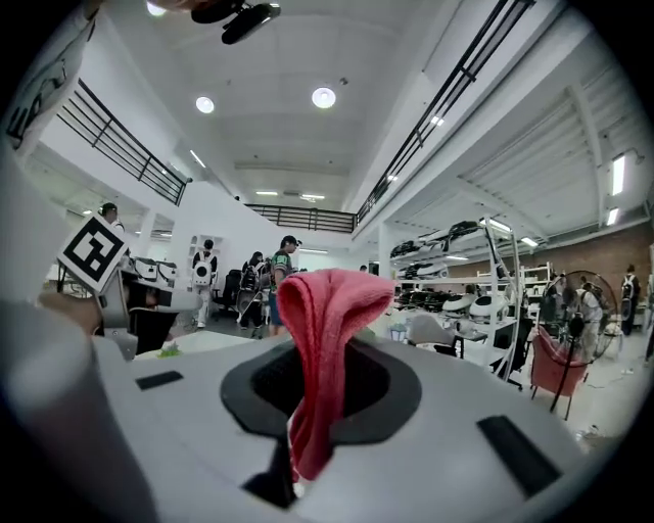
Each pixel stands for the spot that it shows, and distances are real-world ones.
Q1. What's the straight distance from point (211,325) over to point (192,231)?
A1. Estimated: 2.44 m.

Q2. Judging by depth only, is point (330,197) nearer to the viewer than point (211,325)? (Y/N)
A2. N

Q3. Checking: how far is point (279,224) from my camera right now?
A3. Around 5.39 m.

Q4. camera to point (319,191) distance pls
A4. Looks like 7.59 m.

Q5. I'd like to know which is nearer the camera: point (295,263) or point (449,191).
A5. Looks like point (449,191).

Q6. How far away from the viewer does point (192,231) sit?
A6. Roughly 3.18 m from the viewpoint.

